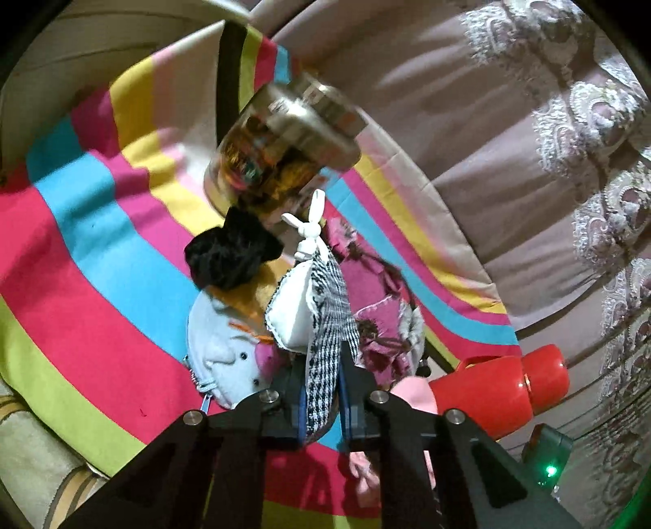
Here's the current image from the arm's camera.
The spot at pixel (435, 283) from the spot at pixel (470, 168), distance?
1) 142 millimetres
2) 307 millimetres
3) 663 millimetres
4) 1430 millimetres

2) 307 millimetres

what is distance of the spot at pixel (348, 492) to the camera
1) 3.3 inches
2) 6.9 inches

2) 6.9 inches

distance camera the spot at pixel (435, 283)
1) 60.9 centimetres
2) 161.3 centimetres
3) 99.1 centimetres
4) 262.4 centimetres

1) 60.9 centimetres

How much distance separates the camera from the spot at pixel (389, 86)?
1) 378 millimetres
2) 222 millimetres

1) 378 millimetres

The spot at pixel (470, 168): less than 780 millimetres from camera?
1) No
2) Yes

2) Yes

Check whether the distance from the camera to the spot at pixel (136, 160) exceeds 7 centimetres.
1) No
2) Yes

2) Yes

